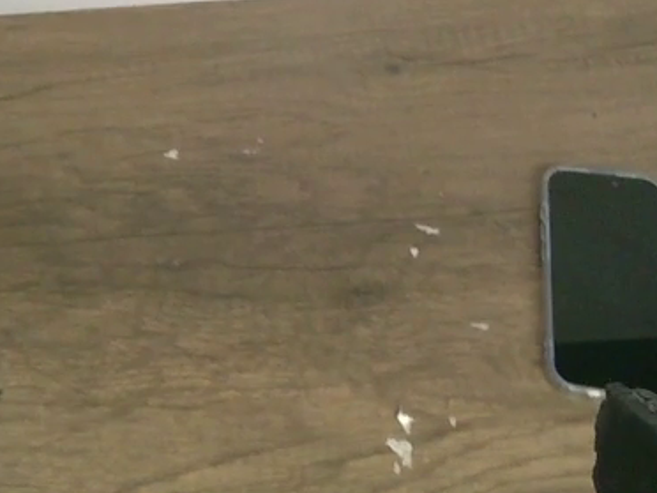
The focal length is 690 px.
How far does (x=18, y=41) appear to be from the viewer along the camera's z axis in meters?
0.543

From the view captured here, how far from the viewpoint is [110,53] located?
0.535 meters

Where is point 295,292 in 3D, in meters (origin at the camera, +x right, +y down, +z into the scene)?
(-0.020, 0.028, 0.428)

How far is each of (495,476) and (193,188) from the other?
0.255m

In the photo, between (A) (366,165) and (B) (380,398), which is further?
(A) (366,165)

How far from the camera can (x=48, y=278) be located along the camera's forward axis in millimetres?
432

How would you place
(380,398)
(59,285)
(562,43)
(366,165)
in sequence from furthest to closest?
(562,43)
(366,165)
(59,285)
(380,398)

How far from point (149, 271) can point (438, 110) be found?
234 mm

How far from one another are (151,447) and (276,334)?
0.093 m

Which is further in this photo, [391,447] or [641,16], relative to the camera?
[641,16]

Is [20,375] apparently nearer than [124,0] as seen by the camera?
Yes

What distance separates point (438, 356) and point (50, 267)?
0.247 m

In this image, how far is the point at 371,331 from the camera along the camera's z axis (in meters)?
0.416

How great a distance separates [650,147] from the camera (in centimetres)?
48.5

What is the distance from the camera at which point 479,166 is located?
0.476m

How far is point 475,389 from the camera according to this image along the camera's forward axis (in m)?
0.398

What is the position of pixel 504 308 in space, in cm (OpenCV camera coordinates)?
(10.4, 3.6, 42.4)

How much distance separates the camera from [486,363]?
1.332 ft

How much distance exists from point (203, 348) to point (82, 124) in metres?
0.206

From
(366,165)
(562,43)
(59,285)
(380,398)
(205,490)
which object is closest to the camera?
(205,490)

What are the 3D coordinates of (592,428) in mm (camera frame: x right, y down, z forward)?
(140, 96, 388)

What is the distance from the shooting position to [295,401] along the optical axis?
39.4 cm

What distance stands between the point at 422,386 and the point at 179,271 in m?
0.163
